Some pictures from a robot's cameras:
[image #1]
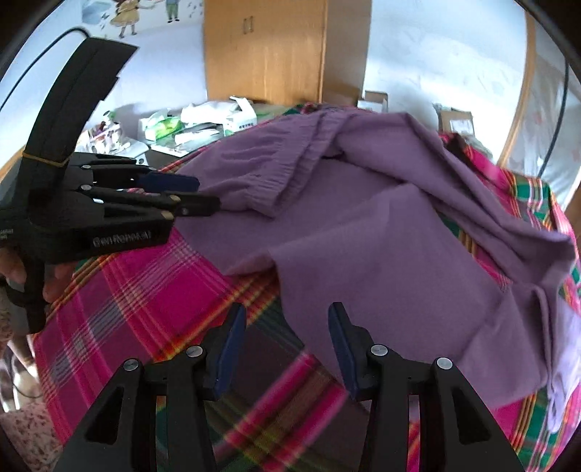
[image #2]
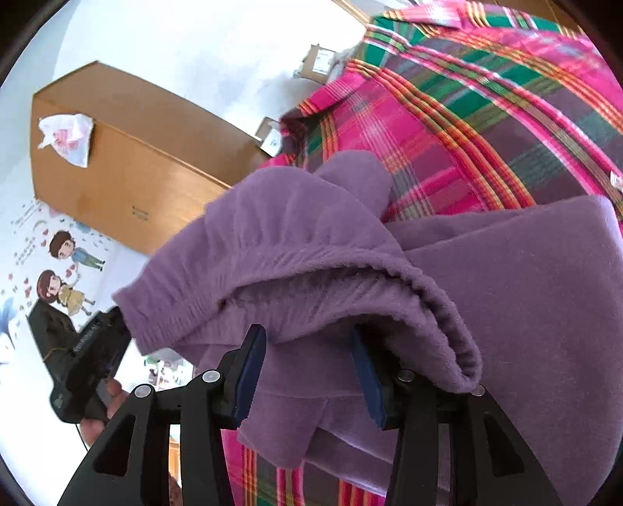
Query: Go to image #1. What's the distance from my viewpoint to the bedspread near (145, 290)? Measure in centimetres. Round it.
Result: 15 cm
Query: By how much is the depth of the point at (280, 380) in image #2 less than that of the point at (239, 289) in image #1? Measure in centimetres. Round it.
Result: 4 cm
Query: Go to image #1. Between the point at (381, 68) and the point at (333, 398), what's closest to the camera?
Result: the point at (333, 398)
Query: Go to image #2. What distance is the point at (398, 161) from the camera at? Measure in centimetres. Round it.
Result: 19 cm
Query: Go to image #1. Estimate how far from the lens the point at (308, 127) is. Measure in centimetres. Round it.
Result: 21 cm
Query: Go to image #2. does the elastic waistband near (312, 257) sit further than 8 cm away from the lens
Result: yes
